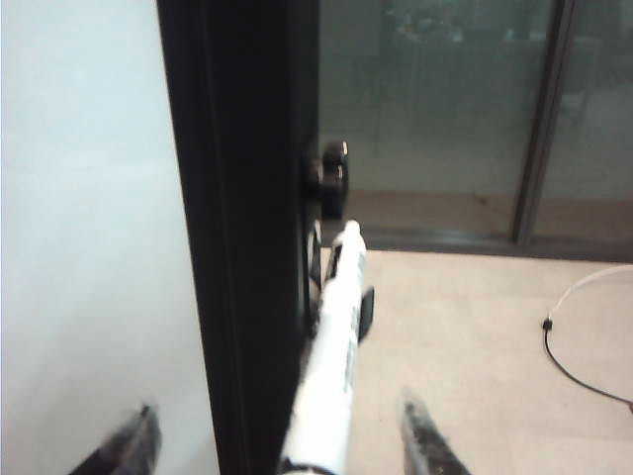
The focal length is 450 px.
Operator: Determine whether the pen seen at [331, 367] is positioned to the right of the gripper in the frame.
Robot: Yes
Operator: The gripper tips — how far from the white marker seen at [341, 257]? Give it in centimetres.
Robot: 8.3cm
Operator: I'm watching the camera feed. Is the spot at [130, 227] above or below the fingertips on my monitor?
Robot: Above
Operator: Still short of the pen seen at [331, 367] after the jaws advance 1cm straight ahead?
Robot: Yes
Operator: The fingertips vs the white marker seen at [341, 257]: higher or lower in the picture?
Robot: Lower
